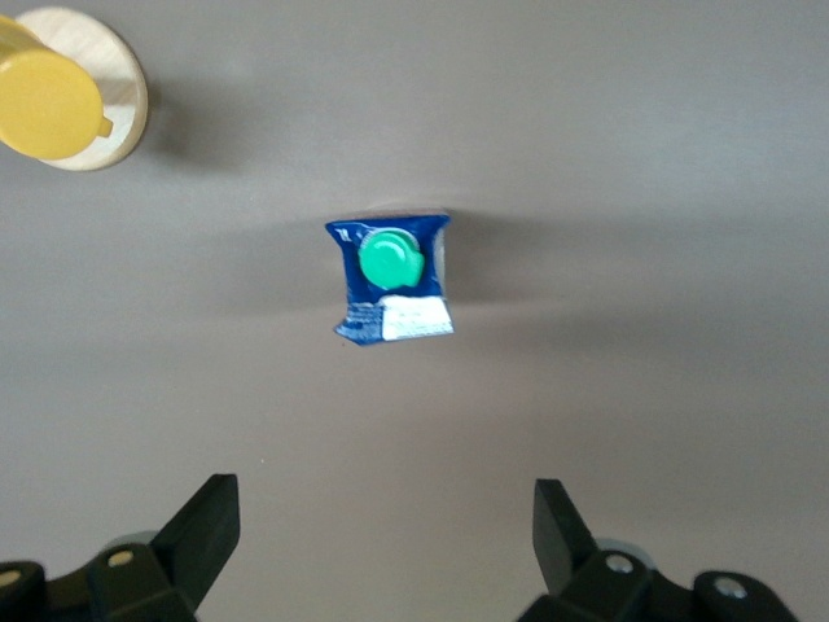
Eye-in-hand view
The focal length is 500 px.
1. Distance, please: fingertips to the green cap seen at x=393, y=262.
14.2cm
